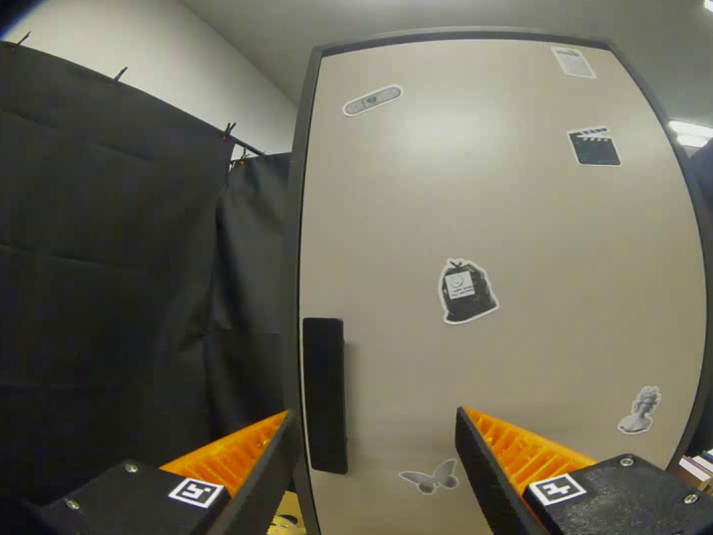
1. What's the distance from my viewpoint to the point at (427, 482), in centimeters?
Maybe 21.6 cm.
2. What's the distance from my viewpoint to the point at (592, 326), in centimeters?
Maybe 19.5 cm.
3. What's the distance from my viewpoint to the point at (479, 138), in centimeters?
Maybe 25.3 cm.
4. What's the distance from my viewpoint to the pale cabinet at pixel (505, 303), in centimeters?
Maybe 22.4 cm.
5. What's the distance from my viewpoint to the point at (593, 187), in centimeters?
Maybe 21.1 cm.
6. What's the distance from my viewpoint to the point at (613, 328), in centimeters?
Maybe 18.8 cm.
